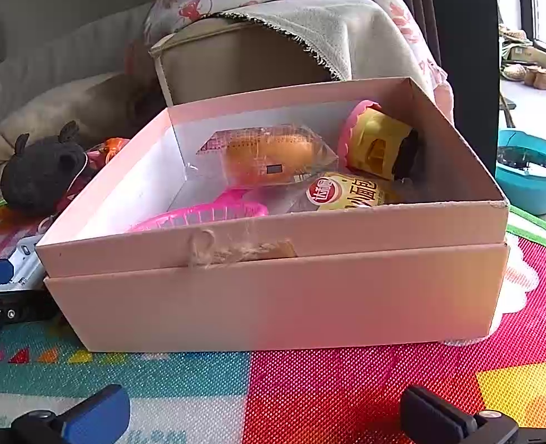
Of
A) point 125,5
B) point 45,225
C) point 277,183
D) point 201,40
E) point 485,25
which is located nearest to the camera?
point 277,183

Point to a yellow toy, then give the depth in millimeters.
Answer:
(375, 146), 273 millimeters

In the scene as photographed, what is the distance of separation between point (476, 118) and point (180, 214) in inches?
36.56

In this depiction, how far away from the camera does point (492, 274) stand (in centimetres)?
14.4

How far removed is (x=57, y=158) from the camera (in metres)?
0.341

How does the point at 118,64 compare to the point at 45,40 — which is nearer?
the point at 118,64

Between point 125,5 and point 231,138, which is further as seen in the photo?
point 125,5

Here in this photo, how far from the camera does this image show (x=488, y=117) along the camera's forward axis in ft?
3.081

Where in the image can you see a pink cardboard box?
[274, 282]

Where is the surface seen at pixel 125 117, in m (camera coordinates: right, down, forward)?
(-0.228, -0.171, 0.610)

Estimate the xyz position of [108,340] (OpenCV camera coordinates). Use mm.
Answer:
(-82, 57, 188)

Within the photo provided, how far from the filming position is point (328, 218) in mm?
142

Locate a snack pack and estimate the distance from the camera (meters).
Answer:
[341, 193], 0.207 meters

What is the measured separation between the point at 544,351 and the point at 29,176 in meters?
0.399

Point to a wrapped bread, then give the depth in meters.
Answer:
(274, 154), 0.243 meters

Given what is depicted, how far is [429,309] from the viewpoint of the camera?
156 mm

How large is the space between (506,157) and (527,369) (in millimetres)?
1327

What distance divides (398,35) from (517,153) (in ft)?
3.733

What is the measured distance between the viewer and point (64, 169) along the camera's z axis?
1.124 feet

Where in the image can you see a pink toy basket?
(202, 218)

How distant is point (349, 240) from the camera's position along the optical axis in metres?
0.145

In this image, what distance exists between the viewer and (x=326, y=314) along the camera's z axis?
16.3cm
